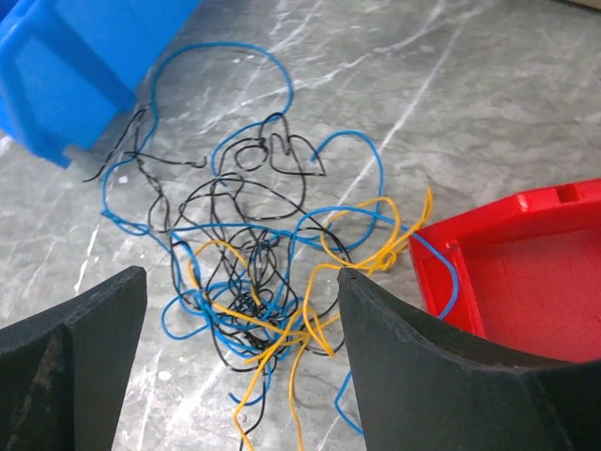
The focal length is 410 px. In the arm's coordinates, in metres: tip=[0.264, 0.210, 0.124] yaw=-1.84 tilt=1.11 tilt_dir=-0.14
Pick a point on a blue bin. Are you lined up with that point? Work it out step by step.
Blue bin: at (50, 60)
Where the gripper would land if it went straight down: (293, 292)
Offset right in the image ≈ -0.121 m
Offset up in the image ≈ 0.126 m
Image right, in the arm's axes = (cos(yaw), sin(yaw)) = (cos(-1.84), sin(-1.84)) = (-0.266, -0.964)
Image up, in the arm's axes = (-sin(yaw), cos(yaw)) = (0.964, -0.266)
Move = offset right · image right + offset up · image up = -0.121 · (-0.266, -0.964) + 0.126 · (0.964, -0.266) = (0.154, 0.083) m
Target = tip + move = (0.264, 0.210) + (0.154, 0.083) = (0.418, 0.293) m
Length of the move = √(0.154² + 0.083²) = 0.175 m
Lined up (within 0.02 m)? 0.175 ≥ 0.02, so no
